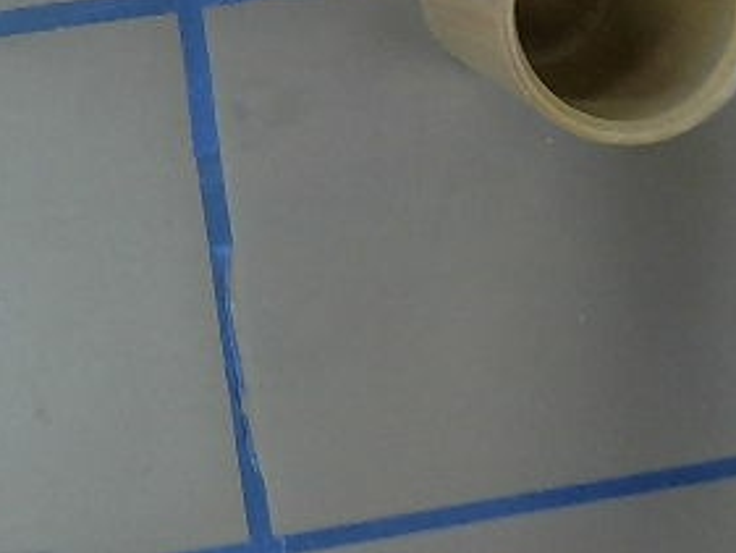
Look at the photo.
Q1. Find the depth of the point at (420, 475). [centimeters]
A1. 54.0 cm.

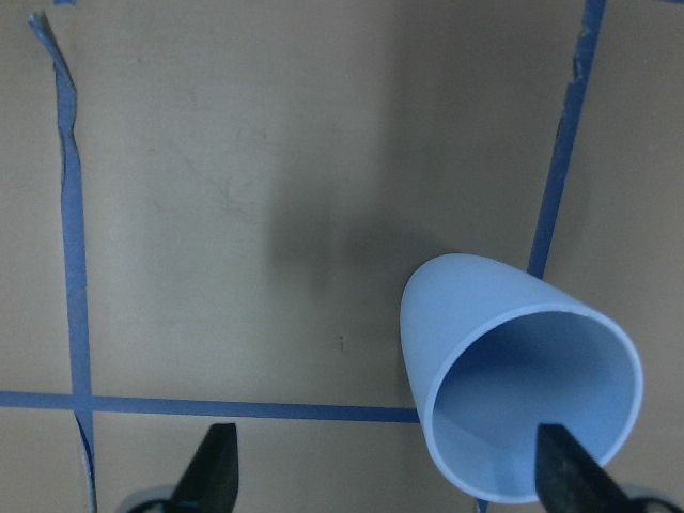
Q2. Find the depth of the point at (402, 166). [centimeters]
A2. 25.0 cm.

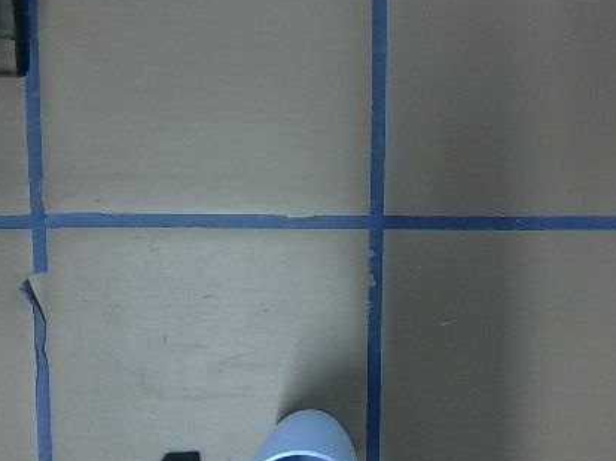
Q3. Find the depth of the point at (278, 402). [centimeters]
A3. 51.3 cm.

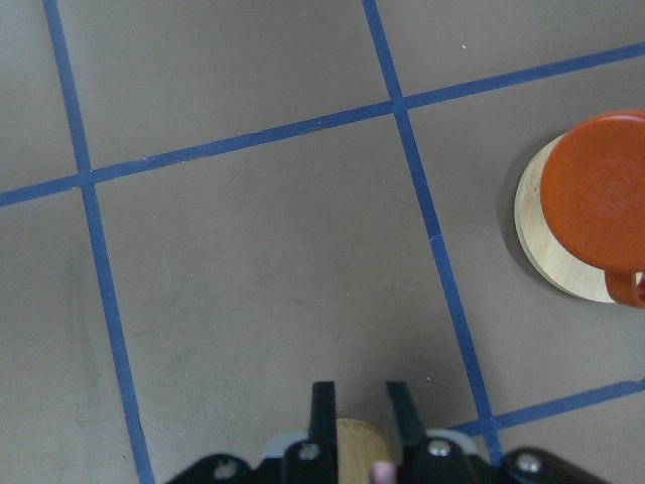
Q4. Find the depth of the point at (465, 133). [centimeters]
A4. 34.7 cm.

